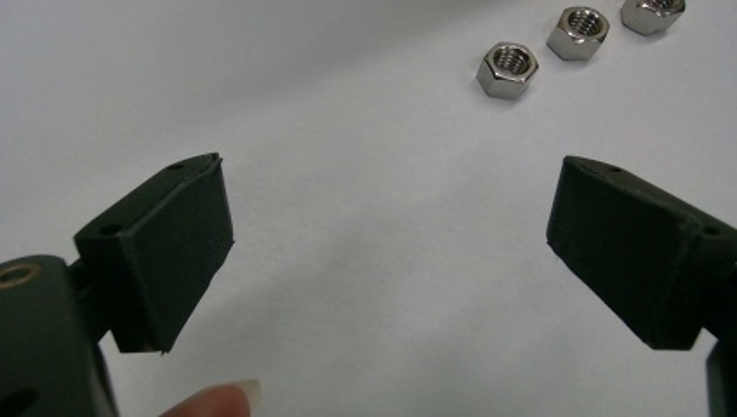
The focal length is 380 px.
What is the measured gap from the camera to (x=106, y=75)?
17.0 centimetres

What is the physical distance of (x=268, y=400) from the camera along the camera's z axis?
0.394 feet

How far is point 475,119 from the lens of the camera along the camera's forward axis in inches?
6.37

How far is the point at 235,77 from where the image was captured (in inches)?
6.69

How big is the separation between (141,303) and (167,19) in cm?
17.1

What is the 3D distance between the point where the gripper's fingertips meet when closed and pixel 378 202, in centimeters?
3.9

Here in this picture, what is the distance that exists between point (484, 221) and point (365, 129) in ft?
0.201

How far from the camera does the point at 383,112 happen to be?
6.42 inches

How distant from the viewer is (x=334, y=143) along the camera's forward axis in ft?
0.515

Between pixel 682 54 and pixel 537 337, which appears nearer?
pixel 537 337

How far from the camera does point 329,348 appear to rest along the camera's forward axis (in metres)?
0.126

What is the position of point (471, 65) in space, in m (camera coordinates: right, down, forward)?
(0.047, -0.066, 0.173)

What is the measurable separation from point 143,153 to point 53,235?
4.4 centimetres

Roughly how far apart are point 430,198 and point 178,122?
0.365 ft

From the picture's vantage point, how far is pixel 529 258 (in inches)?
5.46

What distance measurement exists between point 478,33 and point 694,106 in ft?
0.326

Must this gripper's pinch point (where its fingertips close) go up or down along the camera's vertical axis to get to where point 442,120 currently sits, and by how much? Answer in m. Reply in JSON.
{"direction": "up", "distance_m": 0.033}

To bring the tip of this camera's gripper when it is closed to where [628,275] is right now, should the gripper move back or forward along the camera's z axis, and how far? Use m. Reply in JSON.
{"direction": "back", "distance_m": 0.036}

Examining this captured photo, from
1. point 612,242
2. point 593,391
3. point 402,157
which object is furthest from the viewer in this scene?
point 402,157

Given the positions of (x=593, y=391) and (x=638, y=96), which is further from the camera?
(x=638, y=96)

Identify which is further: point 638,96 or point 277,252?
point 638,96

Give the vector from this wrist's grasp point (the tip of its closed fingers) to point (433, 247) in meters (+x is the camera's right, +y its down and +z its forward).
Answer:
(0.019, 0.019, 0.032)

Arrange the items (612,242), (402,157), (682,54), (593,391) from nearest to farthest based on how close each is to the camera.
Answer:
(612,242)
(593,391)
(402,157)
(682,54)

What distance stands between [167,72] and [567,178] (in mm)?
171

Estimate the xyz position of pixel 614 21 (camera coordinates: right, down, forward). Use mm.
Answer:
(120, -92, 183)

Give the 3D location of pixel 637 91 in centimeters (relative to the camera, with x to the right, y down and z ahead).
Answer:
(12.0, -5.3, 16.7)

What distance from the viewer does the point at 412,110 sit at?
0.163 meters
